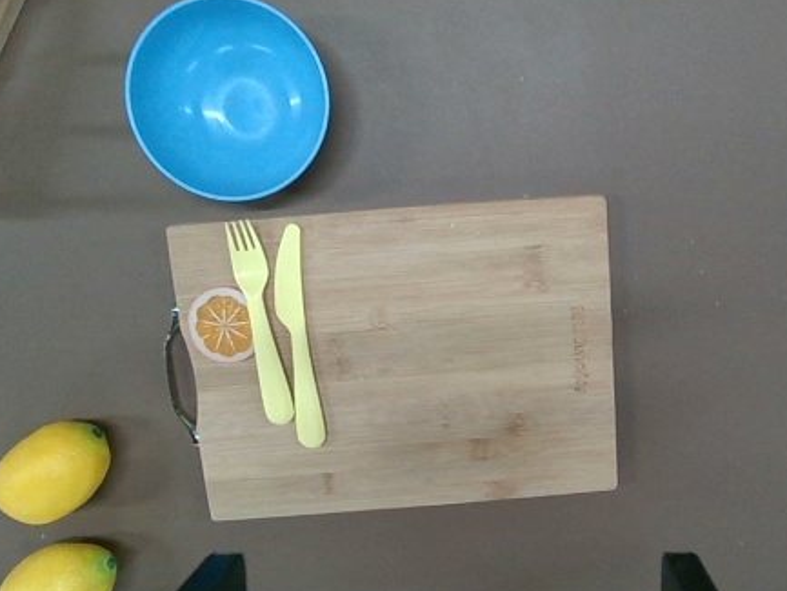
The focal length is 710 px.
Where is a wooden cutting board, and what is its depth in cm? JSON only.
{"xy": [460, 317], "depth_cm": 53.8}
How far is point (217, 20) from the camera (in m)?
0.48
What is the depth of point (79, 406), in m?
0.55
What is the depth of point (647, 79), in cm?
53.0
